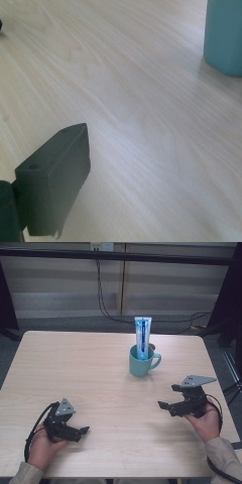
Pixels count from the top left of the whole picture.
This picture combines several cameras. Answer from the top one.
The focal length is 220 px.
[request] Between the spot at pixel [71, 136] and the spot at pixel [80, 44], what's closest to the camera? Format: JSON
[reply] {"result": "spot at pixel [71, 136]"}
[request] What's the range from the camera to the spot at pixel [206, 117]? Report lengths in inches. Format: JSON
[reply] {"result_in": 7.8}
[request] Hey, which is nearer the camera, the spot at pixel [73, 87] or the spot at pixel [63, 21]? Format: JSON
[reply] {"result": "spot at pixel [73, 87]"}
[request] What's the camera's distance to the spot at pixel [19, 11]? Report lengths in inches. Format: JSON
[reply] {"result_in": 14.1}
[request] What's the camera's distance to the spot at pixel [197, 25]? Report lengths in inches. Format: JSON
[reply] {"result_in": 11.3}
